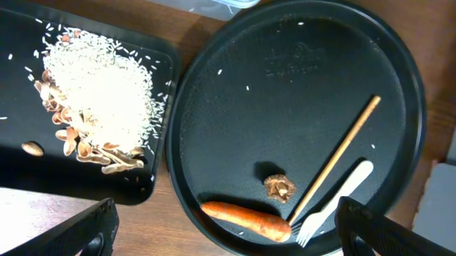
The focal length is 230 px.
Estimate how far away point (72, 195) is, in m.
0.26
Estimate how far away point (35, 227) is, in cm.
29.4
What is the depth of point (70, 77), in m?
0.25
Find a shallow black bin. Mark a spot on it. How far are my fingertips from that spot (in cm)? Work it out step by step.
Where the fingertips would meet: at (226, 210), depth ≈ 9.5 cm
Shallow black bin: at (21, 153), depth ≈ 27.1 cm
Ahead = object depth - fingertip depth = 27.1 - 9.5 = 17.6 cm
Right of the fingertips ≈ -24.5 cm
Down from the fingertips ≈ -0.5 cm
Total distance = √(ahead² + right² + down²) = √(17.6² + (-24.5)² + (-0.5)²) = 30.2 cm
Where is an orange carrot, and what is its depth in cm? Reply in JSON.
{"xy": [246, 219], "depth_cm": 31.0}
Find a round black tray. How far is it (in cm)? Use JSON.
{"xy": [399, 85], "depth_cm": 33.3}
